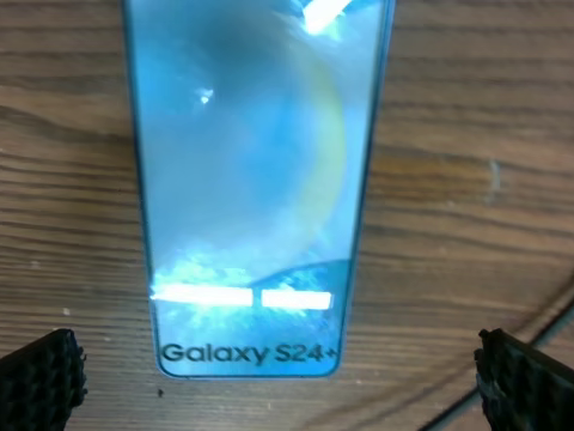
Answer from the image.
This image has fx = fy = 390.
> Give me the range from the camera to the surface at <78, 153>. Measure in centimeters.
From the lens, the surface at <78, 153> is about 13 cm away.
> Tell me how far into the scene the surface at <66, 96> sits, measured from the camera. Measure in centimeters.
Along the camera's viewing axis, the surface at <66, 96> is 12 cm out.
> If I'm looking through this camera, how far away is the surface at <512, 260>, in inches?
The distance between the lens and the surface at <512, 260> is 6 in.
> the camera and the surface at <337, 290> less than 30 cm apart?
Yep
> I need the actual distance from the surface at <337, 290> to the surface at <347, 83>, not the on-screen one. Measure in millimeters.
The surface at <337, 290> and the surface at <347, 83> are 74 mm apart.
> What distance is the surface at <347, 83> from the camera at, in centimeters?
Relative to the camera, the surface at <347, 83> sits at a depth of 12 cm.
